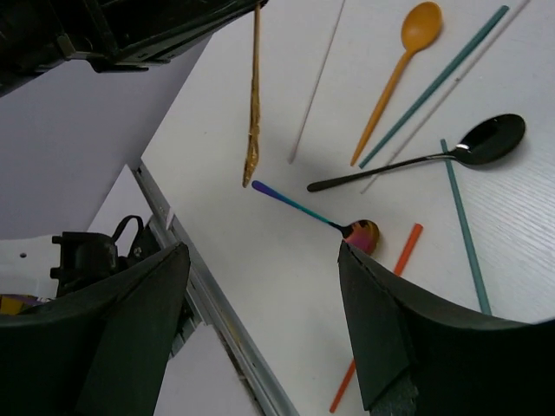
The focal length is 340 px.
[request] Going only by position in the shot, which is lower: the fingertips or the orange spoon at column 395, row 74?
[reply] The fingertips are lower in the shot.
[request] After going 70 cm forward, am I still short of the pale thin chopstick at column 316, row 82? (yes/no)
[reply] No.
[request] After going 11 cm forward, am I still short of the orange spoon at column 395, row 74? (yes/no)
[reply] Yes.
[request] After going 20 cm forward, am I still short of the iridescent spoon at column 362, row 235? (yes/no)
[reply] No.
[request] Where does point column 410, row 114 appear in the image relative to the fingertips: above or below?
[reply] In the image, point column 410, row 114 is above the fingertips.
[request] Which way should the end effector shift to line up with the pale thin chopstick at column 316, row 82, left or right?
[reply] Going by the photo, right.
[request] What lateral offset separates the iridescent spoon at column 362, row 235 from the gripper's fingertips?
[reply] 8 cm right, approximately.
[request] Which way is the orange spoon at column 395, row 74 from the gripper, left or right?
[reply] Right.
